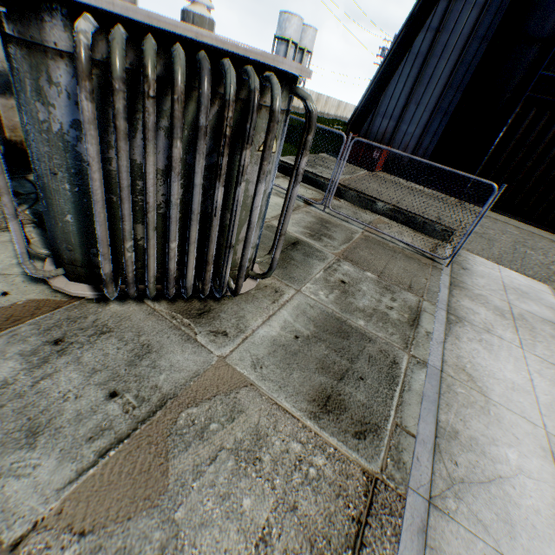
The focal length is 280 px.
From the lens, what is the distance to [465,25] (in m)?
11.2

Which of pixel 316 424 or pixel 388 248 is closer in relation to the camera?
pixel 316 424

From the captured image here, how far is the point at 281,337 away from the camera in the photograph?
380 centimetres

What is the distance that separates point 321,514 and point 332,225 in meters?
6.59

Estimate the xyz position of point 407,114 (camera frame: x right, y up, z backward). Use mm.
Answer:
(6230, 7814, -13336)

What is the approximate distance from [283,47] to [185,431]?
2353 inches

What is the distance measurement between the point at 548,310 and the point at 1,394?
987 cm

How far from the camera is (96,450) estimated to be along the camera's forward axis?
2.27 m

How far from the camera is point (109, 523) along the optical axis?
1947 millimetres

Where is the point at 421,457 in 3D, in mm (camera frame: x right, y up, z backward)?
(1507, -1878, -2896)

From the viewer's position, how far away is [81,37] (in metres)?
1.84

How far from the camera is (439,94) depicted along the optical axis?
1245cm

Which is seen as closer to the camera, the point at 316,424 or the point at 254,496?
the point at 254,496

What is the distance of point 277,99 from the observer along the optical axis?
2396 mm

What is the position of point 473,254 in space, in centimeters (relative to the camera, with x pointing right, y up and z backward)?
(617, 72, -872)

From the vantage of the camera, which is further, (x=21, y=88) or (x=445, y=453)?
(x=445, y=453)

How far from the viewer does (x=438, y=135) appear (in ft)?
42.7

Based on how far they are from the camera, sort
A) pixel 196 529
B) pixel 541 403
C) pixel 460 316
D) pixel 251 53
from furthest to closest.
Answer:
pixel 460 316 → pixel 541 403 → pixel 251 53 → pixel 196 529

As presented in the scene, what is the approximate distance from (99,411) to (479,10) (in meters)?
17.3

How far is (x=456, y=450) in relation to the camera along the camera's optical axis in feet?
10.0

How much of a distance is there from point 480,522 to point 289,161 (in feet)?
35.3

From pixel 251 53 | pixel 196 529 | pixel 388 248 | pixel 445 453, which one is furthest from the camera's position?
pixel 388 248

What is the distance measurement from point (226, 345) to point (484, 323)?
5098 millimetres
